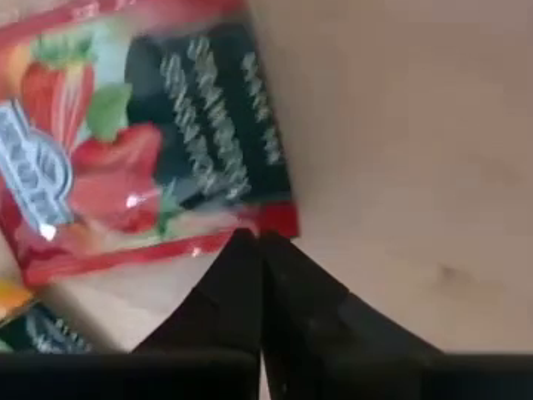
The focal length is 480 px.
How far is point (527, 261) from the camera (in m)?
0.11
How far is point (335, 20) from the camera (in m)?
0.10
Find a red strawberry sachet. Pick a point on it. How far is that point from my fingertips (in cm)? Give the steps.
Where the fingertips would meet: at (264, 250), depth: about 10.9 cm
Red strawberry sachet: at (102, 104), depth: about 10.4 cm
Forward = object depth - fingertip depth = 10.4 - 10.9 = -0.5 cm
Right of the fingertips: about -3.6 cm
Down from the fingertips: about -3.2 cm
Straight-line distance = sqrt(forward^2 + right^2 + down^2) = sqrt((-0.5)^2 + (-3.6)^2 + (-3.2)^2) = 4.8 cm
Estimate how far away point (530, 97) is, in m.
0.10
